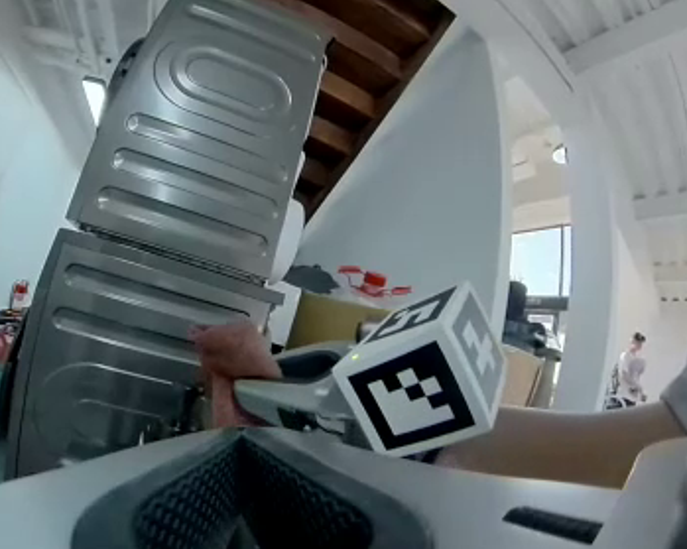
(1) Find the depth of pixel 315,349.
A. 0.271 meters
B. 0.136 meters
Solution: A.
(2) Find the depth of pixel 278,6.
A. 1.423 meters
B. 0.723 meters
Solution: B.
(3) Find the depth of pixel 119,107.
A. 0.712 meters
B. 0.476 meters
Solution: B.
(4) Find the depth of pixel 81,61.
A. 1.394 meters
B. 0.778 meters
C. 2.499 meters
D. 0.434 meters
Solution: A.
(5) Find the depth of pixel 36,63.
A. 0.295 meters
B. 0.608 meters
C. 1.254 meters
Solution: C.
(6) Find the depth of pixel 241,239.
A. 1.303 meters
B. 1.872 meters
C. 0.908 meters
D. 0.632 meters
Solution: D.
